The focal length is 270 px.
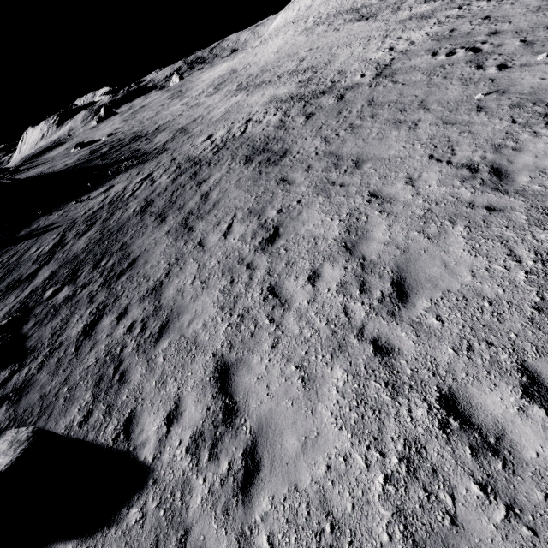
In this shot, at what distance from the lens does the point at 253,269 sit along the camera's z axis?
7555mm

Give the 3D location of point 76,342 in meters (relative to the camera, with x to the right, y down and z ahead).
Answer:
(-5.69, 1.99, 7.91)

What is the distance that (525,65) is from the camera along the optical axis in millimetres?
9766

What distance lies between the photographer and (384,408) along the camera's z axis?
412 centimetres

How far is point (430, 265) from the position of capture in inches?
218

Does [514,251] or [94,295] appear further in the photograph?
[94,295]

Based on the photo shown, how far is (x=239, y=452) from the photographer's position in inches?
176

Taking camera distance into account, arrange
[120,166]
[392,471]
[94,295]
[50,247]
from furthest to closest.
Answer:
[120,166], [50,247], [94,295], [392,471]

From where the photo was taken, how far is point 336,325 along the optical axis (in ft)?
17.7

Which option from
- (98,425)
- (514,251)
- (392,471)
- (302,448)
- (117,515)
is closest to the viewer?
(392,471)

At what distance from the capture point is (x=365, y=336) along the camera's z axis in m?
5.02

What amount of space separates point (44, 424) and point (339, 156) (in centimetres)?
1174

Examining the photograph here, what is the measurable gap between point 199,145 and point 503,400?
20910 millimetres

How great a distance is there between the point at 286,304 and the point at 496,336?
12.3 ft

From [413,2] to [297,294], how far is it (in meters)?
32.2

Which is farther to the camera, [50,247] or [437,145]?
[50,247]

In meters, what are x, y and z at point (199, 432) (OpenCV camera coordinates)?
(-1.33, 2.86, 4.93)

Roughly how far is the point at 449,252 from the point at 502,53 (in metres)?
11.6

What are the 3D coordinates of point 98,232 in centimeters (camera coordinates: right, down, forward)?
(-859, -203, 1338)

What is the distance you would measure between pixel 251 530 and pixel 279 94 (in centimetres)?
2476

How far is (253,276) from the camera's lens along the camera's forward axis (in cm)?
737

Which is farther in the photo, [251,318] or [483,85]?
[483,85]

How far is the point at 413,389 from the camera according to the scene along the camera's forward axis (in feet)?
13.6
